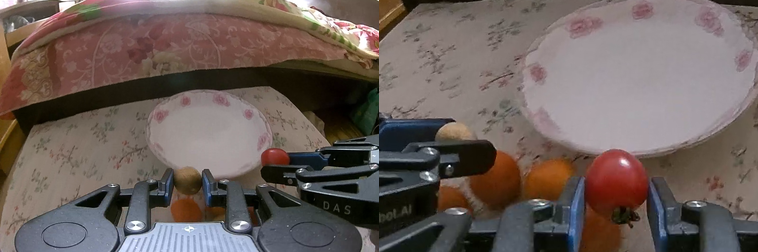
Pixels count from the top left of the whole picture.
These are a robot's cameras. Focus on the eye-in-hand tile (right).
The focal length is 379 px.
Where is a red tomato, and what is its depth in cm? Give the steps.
Location: (616, 182)
Edge pixels: (592, 162), (638, 208)
Span in pixels = sqrt((638 - 592)^2 + (208 - 162)^2) = 65 px
Actual span ≈ 2.5 cm
Distance from the camera = focal length * actual span / span in pixels = 379 * 2.5 / 65 = 14.6 cm
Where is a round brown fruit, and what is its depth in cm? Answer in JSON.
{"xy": [454, 131], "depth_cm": 19.1}
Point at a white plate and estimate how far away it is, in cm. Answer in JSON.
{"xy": [539, 75], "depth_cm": 29.5}
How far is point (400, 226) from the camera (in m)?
0.11
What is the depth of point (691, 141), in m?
0.21
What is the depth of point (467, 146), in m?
0.18
